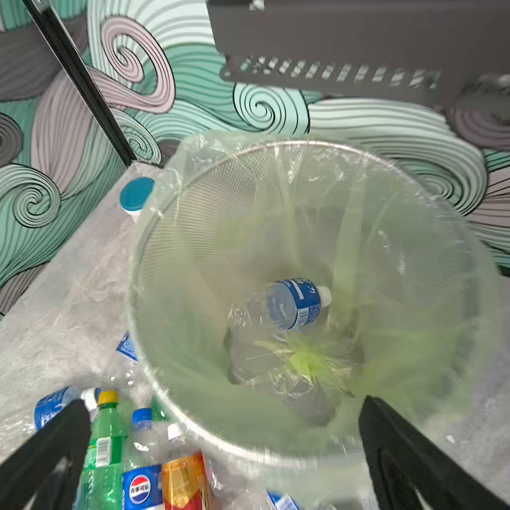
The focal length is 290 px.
Side of the green bottle @ (105, 473) with respect to the end effector: left or right?
left
how much further does the gripper need to advance to be level with the green bottle @ (105, 473)
Give it in mm.
160
wrist cam: the green bottle @ (105, 473) above or below the jaws' center line, how far
Give it in mm.
down: 340
